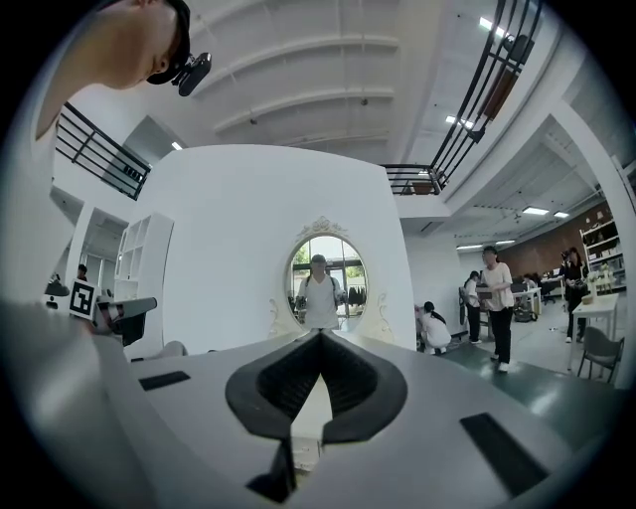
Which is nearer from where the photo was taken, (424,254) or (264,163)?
(264,163)

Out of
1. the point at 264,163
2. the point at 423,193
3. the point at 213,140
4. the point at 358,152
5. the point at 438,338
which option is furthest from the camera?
the point at 358,152

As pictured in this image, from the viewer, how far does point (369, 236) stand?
820mm

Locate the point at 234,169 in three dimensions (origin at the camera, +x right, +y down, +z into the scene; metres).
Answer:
(-0.755, -0.738, 1.101)

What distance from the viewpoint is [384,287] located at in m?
0.73

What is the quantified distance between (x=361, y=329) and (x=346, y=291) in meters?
0.21

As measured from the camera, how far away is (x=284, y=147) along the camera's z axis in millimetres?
1115

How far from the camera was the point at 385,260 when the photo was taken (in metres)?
0.77

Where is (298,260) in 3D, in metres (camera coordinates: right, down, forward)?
(-0.123, 0.040, 0.840)

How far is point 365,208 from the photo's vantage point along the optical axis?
87.8 cm

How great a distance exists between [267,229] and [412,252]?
3859mm

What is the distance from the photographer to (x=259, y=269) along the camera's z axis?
0.85 meters

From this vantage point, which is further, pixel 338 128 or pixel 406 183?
pixel 338 128

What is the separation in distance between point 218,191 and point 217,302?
2.894 ft

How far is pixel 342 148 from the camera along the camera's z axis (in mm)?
4656

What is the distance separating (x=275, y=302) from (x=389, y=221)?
80.9 centimetres

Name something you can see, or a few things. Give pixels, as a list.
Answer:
- mirror (326, 280)

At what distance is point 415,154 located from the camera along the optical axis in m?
4.06
